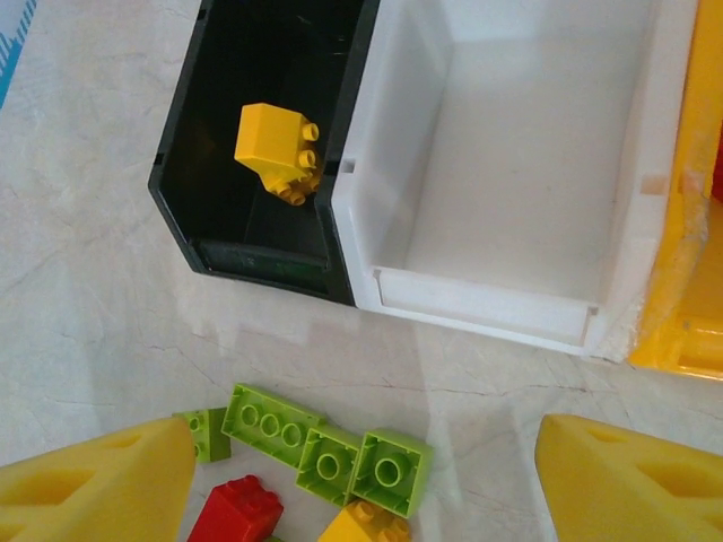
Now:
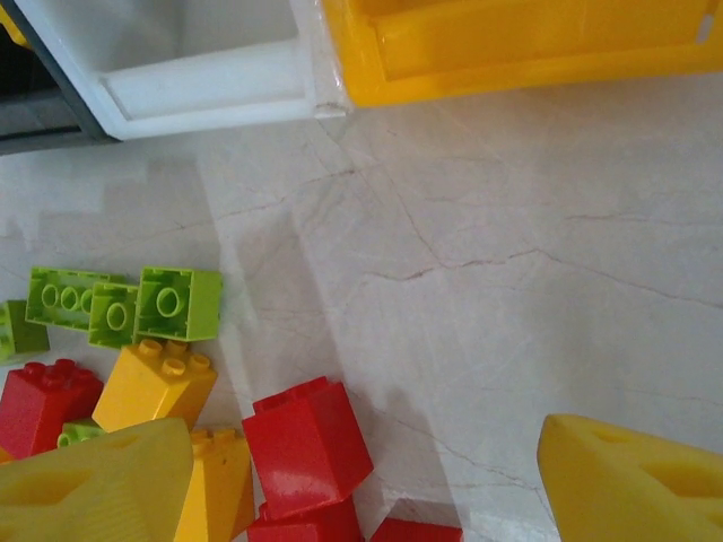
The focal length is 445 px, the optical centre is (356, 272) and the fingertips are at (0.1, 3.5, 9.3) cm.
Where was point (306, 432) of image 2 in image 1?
out of view
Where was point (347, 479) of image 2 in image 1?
out of view
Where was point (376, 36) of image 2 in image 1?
[684, 334]
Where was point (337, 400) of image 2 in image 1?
out of view
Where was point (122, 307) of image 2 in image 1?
[335, 460]
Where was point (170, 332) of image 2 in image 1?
[384, 502]
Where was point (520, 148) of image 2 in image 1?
out of view
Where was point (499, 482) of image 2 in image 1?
out of view
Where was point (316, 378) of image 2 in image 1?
out of view
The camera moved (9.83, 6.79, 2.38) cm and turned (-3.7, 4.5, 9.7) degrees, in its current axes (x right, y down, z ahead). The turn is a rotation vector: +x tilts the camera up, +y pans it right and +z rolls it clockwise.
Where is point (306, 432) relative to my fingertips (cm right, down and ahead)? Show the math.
Same point in image 1: out of view, so can't triangulate
Estimated depth ≈ 16.0 cm
Right of the camera = (x - centre x) × depth / focal length = (306 - 356) × 16.0 / 445 = -1.8 cm
Down from the camera = (y - centre y) × depth / focal length = (432 - 272) × 16.0 / 445 = 5.8 cm
From the fingertips = (right, down, depth) - fingertips = (-1.8, 5.8, 16.0) - (0.1, 3.5, 9.3) = (-1.9, 2.3, 6.7) cm
Between the fingers? no
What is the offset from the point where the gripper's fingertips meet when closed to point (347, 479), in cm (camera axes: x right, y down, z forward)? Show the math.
Same point in image 1: out of view, so can't triangulate
Estimated depth ≈ 16.1 cm
Right of the camera = (x - centre x) × depth / focal length = (347 - 356) × 16.1 / 445 = -0.3 cm
Down from the camera = (y - centre y) × depth / focal length = (479 - 272) × 16.1 / 445 = 7.5 cm
From the fingertips = (right, down, depth) - fingertips = (-0.3, 7.5, 16.1) - (0.1, 3.5, 9.3) = (-0.4, 4.0, 6.8) cm
Between the fingers? no
